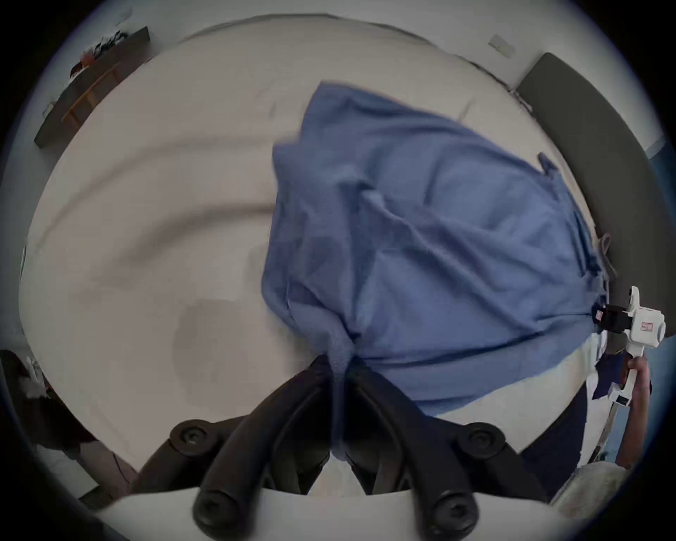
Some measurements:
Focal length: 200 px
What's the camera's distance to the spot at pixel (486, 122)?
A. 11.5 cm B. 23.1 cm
B. 23.1 cm
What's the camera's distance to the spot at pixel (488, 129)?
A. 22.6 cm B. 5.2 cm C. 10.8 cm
A. 22.6 cm
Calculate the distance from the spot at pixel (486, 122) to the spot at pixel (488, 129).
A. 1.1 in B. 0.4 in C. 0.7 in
A. 1.1 in
